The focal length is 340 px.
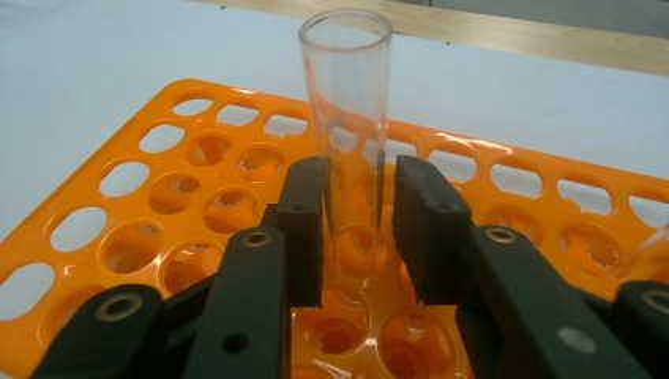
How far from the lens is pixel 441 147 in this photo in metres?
0.132

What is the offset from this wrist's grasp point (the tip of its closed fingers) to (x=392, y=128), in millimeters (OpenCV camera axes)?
(14, -31, 25)

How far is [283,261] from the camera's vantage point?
2.52 inches

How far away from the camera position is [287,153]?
13.1 centimetres

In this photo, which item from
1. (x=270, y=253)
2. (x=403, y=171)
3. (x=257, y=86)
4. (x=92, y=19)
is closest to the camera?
(x=270, y=253)

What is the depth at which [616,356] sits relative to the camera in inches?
1.74

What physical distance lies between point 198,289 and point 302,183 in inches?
1.33

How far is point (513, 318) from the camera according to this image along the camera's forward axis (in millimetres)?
52

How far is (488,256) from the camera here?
2.55 inches

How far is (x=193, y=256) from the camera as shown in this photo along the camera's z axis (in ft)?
0.350

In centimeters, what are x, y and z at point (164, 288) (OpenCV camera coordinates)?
(-4.8, 2.8, 9.7)

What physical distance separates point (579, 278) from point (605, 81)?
0.685 feet

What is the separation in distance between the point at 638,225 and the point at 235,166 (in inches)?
5.36

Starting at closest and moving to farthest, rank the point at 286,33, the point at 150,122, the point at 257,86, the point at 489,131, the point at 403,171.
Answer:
1. the point at 403,171
2. the point at 150,122
3. the point at 489,131
4. the point at 257,86
5. the point at 286,33

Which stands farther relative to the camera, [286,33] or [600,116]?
[286,33]

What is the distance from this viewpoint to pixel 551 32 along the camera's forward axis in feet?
1.029

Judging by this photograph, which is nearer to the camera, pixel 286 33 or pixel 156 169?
pixel 156 169

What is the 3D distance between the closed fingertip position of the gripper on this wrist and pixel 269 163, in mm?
41

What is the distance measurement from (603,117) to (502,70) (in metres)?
0.070

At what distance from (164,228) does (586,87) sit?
26.6 cm

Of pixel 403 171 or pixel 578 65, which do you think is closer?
pixel 403 171

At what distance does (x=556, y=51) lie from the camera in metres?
0.294

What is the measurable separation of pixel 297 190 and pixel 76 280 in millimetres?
75

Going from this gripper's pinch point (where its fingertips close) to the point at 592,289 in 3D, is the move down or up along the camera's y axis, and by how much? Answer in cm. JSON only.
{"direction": "down", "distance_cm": 1.9}

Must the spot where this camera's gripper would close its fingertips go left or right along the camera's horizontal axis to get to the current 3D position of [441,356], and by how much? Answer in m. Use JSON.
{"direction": "right", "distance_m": 0.019}

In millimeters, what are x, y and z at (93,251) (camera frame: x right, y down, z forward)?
(-75, 20, 107)

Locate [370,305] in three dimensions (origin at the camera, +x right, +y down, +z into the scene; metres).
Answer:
(0.009, 0.029, 0.085)
